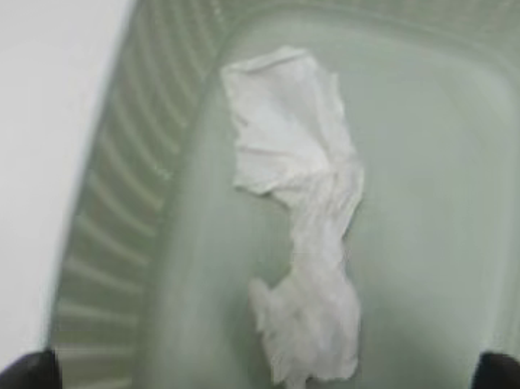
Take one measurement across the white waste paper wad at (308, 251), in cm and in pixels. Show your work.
Actual size ~ 12.2 cm
Endpoints: (282, 48), (325, 381)
Apparent size = sqrt((325 - 282)**2 + (381 - 48)**2) = 336 px
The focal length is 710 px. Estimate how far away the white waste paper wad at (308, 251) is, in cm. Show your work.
Distance from the camera = focal length * actual size / apparent size = 710 * 12.2 / 336 = 25.8 cm
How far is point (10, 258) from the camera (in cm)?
25.4
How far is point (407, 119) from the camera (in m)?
0.271
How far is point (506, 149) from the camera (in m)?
0.271
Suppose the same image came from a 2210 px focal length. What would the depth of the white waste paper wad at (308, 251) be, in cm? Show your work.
Distance from the camera = focal length * actual size / apparent size = 2210 * 12.2 / 336 = 80.2 cm
